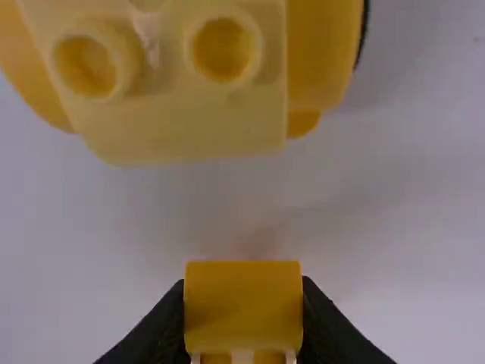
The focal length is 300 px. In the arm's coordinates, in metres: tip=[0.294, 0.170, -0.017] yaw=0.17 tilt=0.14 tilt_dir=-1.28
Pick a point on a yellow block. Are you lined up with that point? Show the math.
Yellow block: pixel (243, 292)
Going straight down, the gripper lands at: (245, 294)
Gap right in the picture ≈ -0.001 m
Gap up in the picture ≈ 0.014 m
Picture right, in the arm's axes = (cos(yaw), sin(yaw)) = (cos(0.17), sin(0.17)) = (0.986, 0.169)
Picture up, in the arm's axes = (-sin(yaw), cos(yaw)) = (-0.169, 0.986)
Move = gap right × picture right + gap up × picture up = -0.001 × (0.986, 0.169) + 0.014 × (-0.169, 0.986) = (-0.003, 0.014) m
Target = tip + move = (0.294, 0.170) + (-0.003, 0.014) = (0.291, 0.184) m
Length of the move = √((-0.003)² + 0.014²) = 0.014 m
Lined up (within 0.02 m)? 0.014 < 0.02, so yes
